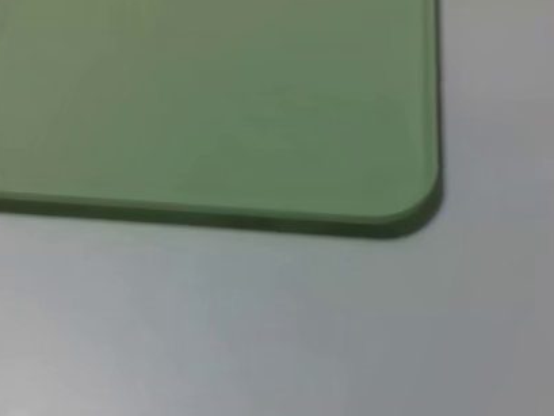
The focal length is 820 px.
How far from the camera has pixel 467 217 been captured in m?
0.423

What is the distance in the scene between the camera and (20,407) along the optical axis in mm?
369

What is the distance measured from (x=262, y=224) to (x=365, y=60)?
125mm

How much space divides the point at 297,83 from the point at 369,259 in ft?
0.387

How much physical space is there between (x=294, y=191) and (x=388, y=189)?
4.9cm

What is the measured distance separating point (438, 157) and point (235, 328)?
0.140m

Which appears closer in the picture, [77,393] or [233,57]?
[77,393]

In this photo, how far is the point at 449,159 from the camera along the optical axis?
443mm

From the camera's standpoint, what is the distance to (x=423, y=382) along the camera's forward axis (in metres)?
0.374

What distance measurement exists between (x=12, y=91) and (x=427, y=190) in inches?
9.29

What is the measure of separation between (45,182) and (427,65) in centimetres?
22.1

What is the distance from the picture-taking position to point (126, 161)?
1.441ft

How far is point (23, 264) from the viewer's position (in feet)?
1.339

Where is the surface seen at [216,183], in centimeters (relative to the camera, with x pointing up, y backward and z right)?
(1.3, -43.2, -3.2)

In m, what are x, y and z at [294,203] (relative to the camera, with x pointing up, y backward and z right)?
(0.002, -0.424, 0.009)

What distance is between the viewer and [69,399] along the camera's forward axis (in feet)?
1.216

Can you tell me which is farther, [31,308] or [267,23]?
[267,23]

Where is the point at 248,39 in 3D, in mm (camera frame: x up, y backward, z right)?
(98, -486, -17)

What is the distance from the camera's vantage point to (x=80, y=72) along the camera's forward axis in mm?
473

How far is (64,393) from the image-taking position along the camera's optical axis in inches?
14.65
